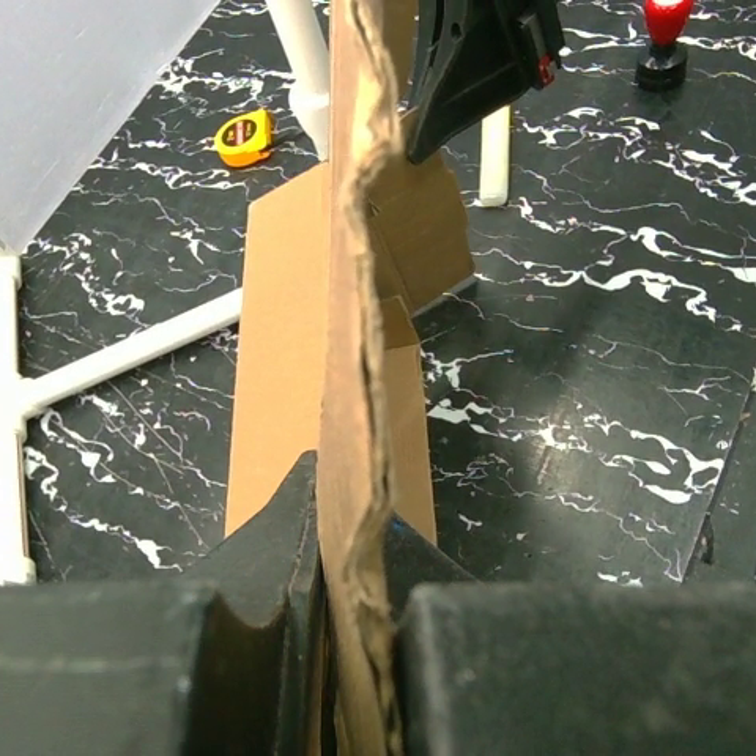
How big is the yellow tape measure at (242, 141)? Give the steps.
Real size ≈ 6.4 cm
Opposite edges: (219, 155), (273, 124)
Size in the image = √((273 - 219)² + (155 - 124)²) = 62 px
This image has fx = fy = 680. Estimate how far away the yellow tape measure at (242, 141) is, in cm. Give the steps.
Depth = focal length · real size / size in the image = 680 · 6.4 / 62 = 70.2 cm
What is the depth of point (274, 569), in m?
0.083
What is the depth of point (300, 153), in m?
0.686
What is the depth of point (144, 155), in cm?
76.1
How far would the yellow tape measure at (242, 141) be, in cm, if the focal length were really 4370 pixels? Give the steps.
Depth = focal length · real size / size in the image = 4370 · 6.4 / 62 = 451.1 cm
